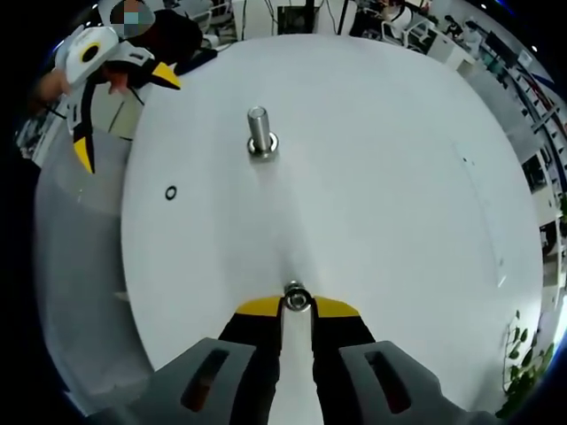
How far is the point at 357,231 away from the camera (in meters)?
0.188

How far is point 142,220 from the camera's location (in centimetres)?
18.8

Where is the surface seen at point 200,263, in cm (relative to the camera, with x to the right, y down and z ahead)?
(-9.4, 4.9, 17.7)

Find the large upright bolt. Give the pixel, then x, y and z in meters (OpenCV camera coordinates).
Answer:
(258, 133), at (-0.031, -0.081, 0.169)

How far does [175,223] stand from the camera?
188 millimetres

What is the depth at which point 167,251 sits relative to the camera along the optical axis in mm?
179

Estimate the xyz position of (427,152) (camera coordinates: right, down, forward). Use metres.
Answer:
(0.212, -0.098, 0.222)

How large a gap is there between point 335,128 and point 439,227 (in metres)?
0.192

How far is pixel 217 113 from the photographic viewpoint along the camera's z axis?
9.20 inches

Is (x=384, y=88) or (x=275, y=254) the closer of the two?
(x=275, y=254)

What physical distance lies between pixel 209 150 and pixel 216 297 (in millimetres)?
175

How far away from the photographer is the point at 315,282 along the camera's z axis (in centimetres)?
17.4

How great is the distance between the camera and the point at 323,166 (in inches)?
8.21

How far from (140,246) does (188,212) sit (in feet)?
0.280

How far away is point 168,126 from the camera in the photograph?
0.231 metres

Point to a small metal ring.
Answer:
(297, 298)

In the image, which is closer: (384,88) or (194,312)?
(194,312)

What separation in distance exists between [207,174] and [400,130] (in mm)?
281

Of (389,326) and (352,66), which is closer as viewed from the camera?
(389,326)
